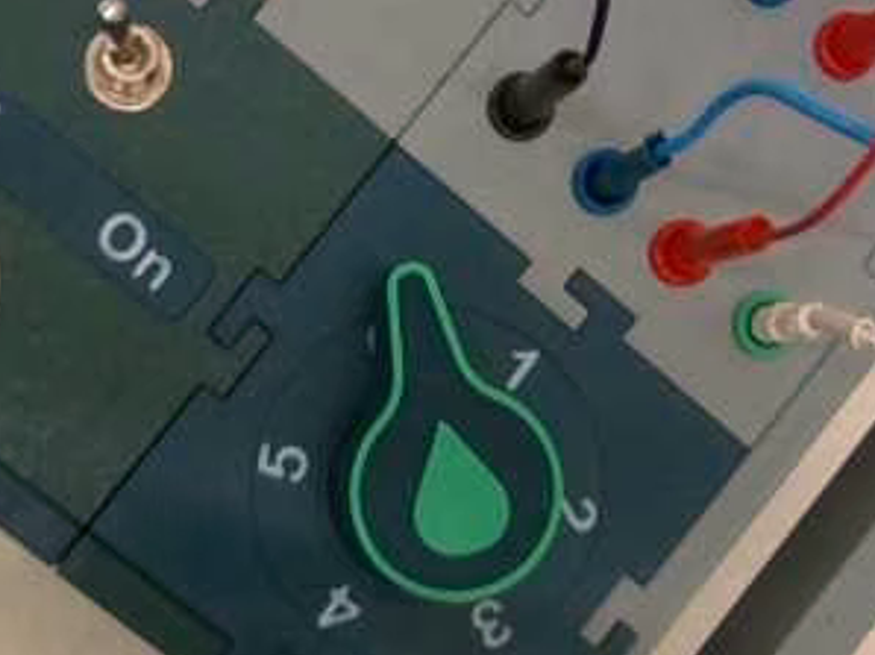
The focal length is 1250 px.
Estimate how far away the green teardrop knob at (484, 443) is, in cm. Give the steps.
True size ≈ 3.8 cm
Endpoints: (367, 420), (560, 458)
Size in the image = √((560 − 367)² + (458 − 420)²) = 197 px
Distance = focal length × true size ÷ size in the image = 1250 × 3.8 ÷ 197 = 24.1 cm
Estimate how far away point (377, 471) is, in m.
0.236
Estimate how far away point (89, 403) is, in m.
0.250
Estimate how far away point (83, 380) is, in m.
0.249
